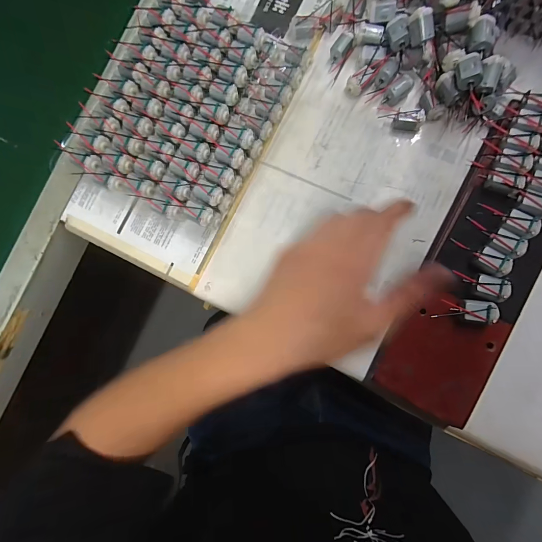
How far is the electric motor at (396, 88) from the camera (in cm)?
31.0
